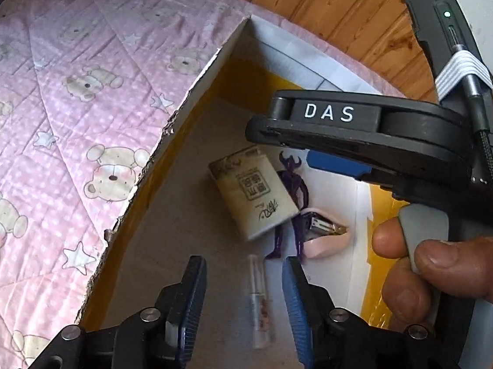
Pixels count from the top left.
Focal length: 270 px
Question: How wide should I open the fingers to get around the beige tissue pack at (253,196) (cm)?
Answer: 5.5

Question: dist the beige tissue pack at (253,196) to the pink stapler at (326,234) (cm)?
Answer: 8.7

Question: please estimate depth for the pink stapler at (326,234)
I need it in cm.
Answer: 25.5

